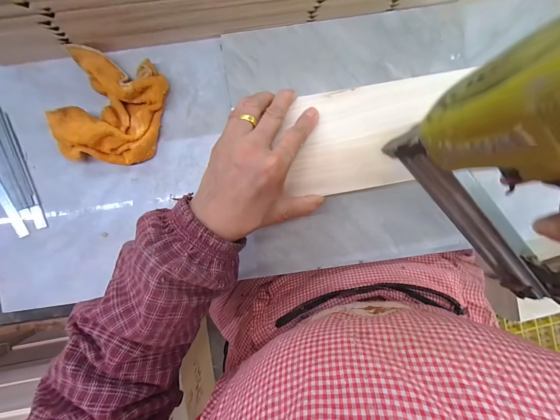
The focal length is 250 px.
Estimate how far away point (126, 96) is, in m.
0.275
